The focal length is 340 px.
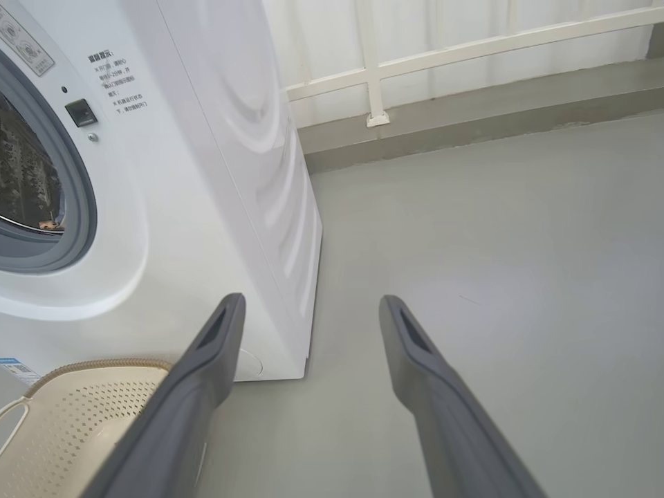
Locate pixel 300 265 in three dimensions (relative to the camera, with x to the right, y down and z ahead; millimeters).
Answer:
(-53, 28, 570)

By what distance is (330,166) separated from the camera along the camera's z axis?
104.6 cm

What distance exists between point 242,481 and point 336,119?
1025 mm

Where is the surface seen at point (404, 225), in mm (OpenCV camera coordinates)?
(162, -52, 779)

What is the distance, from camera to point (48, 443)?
1.529ft

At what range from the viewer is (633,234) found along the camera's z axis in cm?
61.8

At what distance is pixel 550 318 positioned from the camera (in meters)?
0.530

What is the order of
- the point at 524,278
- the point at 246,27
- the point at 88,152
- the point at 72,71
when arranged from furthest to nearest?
1. the point at 524,278
2. the point at 246,27
3. the point at 88,152
4. the point at 72,71

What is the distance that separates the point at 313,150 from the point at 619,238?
0.740 m

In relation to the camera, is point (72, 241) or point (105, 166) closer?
point (105, 166)

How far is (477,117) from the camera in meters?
0.961

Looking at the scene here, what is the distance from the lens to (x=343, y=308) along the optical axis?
0.633 meters

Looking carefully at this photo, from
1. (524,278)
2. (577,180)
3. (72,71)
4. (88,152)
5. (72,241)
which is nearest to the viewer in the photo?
(72,71)

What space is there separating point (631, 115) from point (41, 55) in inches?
48.56

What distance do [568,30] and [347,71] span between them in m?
0.577

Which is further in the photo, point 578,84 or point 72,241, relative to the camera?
point 578,84

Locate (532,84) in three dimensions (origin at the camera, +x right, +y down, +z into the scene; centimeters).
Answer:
(60.1, -49.5, 105.4)

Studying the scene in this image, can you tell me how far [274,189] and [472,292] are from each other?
1.235 ft

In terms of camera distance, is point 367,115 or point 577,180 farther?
point 367,115

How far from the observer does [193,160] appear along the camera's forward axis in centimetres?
28.6

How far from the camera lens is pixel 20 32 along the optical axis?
0.765 ft

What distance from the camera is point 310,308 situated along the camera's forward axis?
600 mm

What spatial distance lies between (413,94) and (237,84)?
890mm
